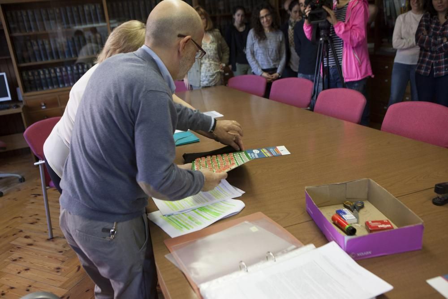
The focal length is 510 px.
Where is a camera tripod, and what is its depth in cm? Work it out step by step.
Pixel: (319, 60)
Endpoints: (313, 110), (327, 21)
Apparent span = √((327 - 313)² + (110 - 21)²) = 90 px
Physical span ≈ 73.6 cm
Distance = focal length × physical span / apparent span = 510 × 73.6 / 90 = 417.1 cm
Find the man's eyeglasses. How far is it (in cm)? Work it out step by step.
Pixel: (199, 48)
Endpoints: (182, 34), (203, 56)
Apparent span = √((203 - 182)² + (56 - 34)²) = 30 px
Physical span ≈ 11.6 cm
Distance = focal length × physical span / apparent span = 510 × 11.6 / 30 = 197.2 cm
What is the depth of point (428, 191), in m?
1.946
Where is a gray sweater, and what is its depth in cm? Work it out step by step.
Pixel: (127, 142)
Endpoints: (108, 220), (147, 52)
Apparent span = √((147 - 108)² + (220 - 52)²) = 172 px
Physical span ≈ 57.3 cm
Distance = focal length × physical span / apparent span = 510 × 57.3 / 172 = 169.9 cm
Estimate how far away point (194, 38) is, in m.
1.815
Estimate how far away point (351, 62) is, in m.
4.017
